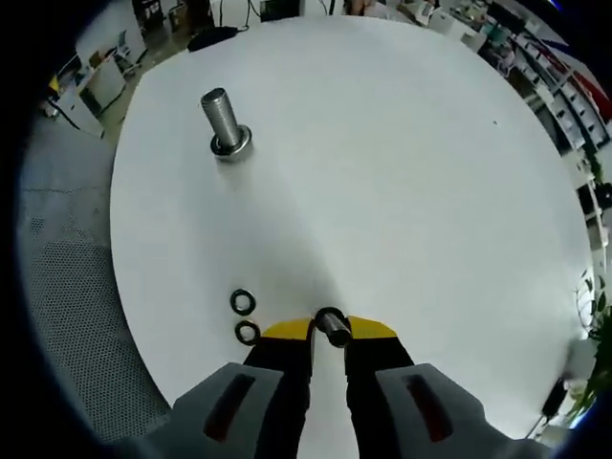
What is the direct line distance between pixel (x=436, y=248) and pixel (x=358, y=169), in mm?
Close to 96 mm.
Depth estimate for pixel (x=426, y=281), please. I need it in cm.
Roughly 14.6 cm.
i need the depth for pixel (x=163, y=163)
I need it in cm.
About 15.6 cm.
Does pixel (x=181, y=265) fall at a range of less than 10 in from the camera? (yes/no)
yes
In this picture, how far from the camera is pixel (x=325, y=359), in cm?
Approximately 12.5 cm.
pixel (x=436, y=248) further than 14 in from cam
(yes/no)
no
